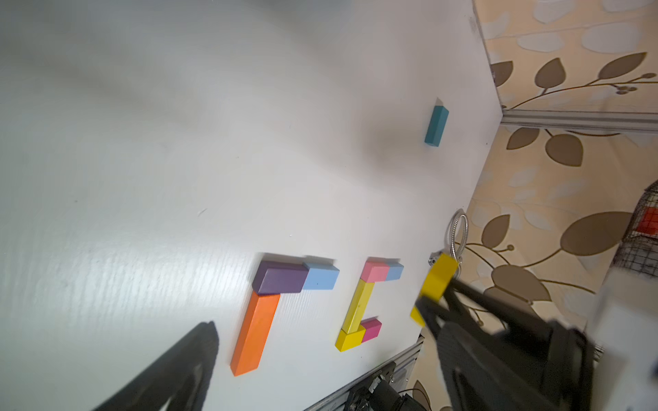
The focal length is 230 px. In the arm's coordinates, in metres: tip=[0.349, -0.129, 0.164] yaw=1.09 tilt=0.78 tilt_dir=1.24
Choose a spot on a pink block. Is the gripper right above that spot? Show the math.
Pink block: at (375, 270)
Going straight down, the gripper lands at: (207, 221)
Error right in the picture ≈ 0.232 m
Error up in the picture ≈ -0.153 m
Picture right, in the arm's axes = (cos(yaw), sin(yaw)) = (cos(1.09), sin(1.09)) = (0.462, 0.887)
Picture up, in the arm's axes = (-sin(yaw), cos(yaw)) = (-0.887, 0.462)
Move = error right * picture right + error up * picture up = 0.232 * (0.462, 0.887) + (-0.153) * (-0.887, 0.462) = (0.243, 0.135) m
New position = tip + move = (0.349, -0.129) + (0.243, 0.135) = (0.592, 0.006) m
Length of the move = sqrt(0.243^2 + 0.135^2) = 0.278 m
Lined up (within 0.02 m)? 0.278 >= 0.02, so no
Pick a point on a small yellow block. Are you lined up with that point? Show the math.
Small yellow block: at (350, 340)
Going straight down, the gripper lands at: (207, 221)
Error right in the picture ≈ 0.181 m
Error up in the picture ≈ -0.264 m
Picture right, in the arm's axes = (cos(yaw), sin(yaw)) = (cos(1.09), sin(1.09)) = (0.462, 0.887)
Picture up, in the arm's axes = (-sin(yaw), cos(yaw)) = (-0.887, 0.462)
Move = error right * picture right + error up * picture up = 0.181 * (0.462, 0.887) + (-0.264) * (-0.887, 0.462) = (0.318, 0.039) m
New position = tip + move = (0.349, -0.129) + (0.318, 0.039) = (0.667, -0.090) m
Length of the move = sqrt(0.318^2 + 0.039^2) = 0.320 m
Lined up (within 0.02 m)? 0.320 >= 0.02, so no
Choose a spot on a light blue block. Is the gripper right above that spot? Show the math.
Light blue block: at (323, 273)
Going straight down, the gripper lands at: (207, 221)
Error right in the picture ≈ 0.117 m
Error up in the picture ≈ -0.100 m
Picture right, in the arm's axes = (cos(yaw), sin(yaw)) = (cos(1.09), sin(1.09)) = (0.462, 0.887)
Picture up, in the arm's axes = (-sin(yaw), cos(yaw)) = (-0.887, 0.462)
Move = error right * picture right + error up * picture up = 0.117 * (0.462, 0.887) + (-0.100) * (-0.887, 0.462) = (0.143, 0.058) m
New position = tip + move = (0.349, -0.129) + (0.143, 0.058) = (0.492, -0.071) m
Length of the move = sqrt(0.143^2 + 0.058^2) = 0.154 m
Lined up (within 0.02 m)? 0.154 >= 0.02, so no
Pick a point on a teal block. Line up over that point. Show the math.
Teal block: at (439, 114)
Going straight down, the gripper lands at: (207, 221)
Error right in the picture ≈ 0.374 m
Error up in the picture ≈ 0.075 m
Picture right, in the arm's axes = (cos(yaw), sin(yaw)) = (cos(1.09), sin(1.09)) = (0.462, 0.887)
Picture up, in the arm's axes = (-sin(yaw), cos(yaw)) = (-0.887, 0.462)
Move = error right * picture right + error up * picture up = 0.374 * (0.462, 0.887) + 0.075 * (-0.887, 0.462) = (0.106, 0.366) m
New position = tip + move = (0.349, -0.129) + (0.106, 0.366) = (0.455, 0.237) m
Length of the move = sqrt(0.106^2 + 0.366^2) = 0.381 m
Lined up before the move (within 0.02 m)? 0.381 >= 0.02, so no
